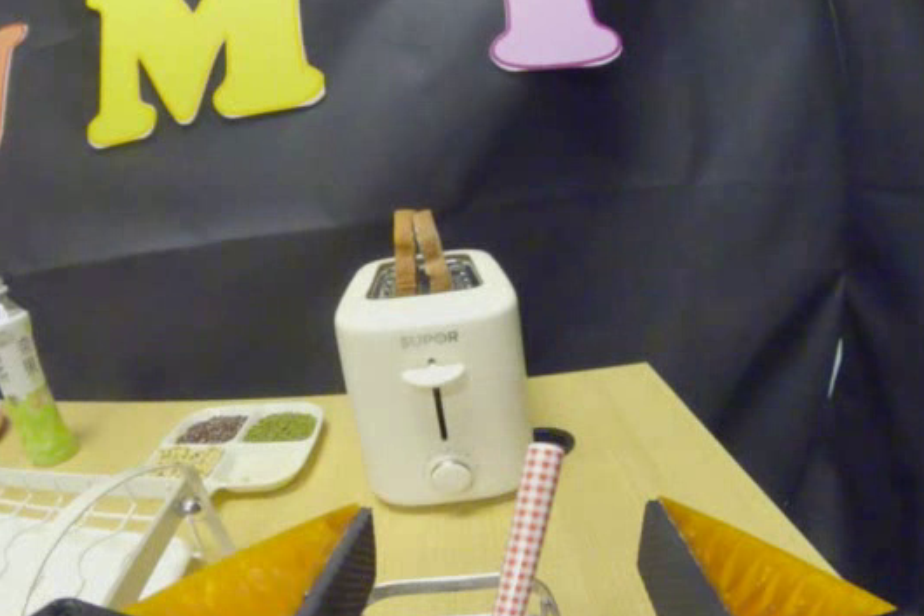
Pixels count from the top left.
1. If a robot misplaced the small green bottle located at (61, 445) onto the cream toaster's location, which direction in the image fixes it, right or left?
left
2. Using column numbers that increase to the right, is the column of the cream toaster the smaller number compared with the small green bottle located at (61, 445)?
no
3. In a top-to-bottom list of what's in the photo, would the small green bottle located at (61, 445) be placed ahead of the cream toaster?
no
